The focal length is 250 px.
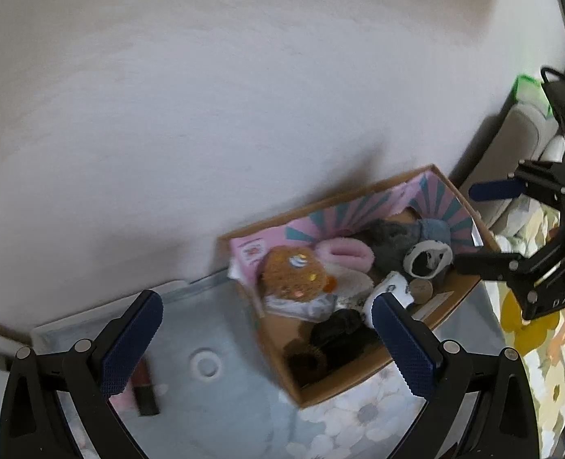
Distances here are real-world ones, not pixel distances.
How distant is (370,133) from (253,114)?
0.13 metres

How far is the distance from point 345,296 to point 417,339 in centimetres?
22.4

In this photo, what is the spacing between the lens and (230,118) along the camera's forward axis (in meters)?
0.17

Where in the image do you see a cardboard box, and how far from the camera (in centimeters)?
(349,384), 19.0 centimeters

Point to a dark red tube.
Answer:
[144, 384]

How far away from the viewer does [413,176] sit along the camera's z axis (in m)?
0.34

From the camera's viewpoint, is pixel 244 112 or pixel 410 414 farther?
pixel 410 414

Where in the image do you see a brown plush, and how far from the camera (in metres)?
(294, 277), 0.276 metres

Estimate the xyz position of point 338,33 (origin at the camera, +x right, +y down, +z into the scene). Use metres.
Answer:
(0.042, -0.140, 0.135)

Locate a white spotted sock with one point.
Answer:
[390,289]

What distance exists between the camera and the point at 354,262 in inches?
12.03

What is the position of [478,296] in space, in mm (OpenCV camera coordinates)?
(359, 114, 341)

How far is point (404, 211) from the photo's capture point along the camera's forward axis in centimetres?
39.8

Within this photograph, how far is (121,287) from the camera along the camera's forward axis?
267 mm

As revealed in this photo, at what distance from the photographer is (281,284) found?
0.28 meters

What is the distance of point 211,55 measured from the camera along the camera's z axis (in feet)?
0.39

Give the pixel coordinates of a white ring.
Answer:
(207,366)

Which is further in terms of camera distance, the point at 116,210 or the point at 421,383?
the point at 116,210

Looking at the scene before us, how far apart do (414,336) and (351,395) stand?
25.4cm

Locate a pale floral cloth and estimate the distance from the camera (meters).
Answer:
[370,417], 0.240 meters

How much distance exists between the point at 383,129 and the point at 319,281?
0.18 metres

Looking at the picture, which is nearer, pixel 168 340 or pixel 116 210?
pixel 116 210

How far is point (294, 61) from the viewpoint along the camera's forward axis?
145 millimetres
